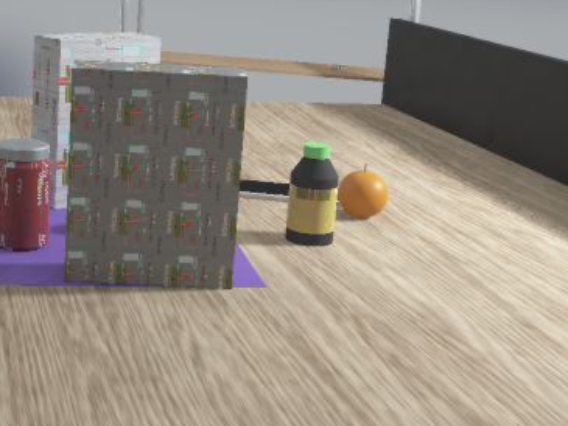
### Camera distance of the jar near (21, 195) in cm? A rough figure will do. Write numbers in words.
one hundred fourteen centimetres

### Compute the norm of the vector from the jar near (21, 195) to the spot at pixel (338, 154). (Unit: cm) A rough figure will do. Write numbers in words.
seventy-five centimetres

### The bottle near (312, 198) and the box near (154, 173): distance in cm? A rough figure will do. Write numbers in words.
twenty-five centimetres

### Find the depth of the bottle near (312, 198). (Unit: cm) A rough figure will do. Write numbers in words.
one hundred twenty-six centimetres

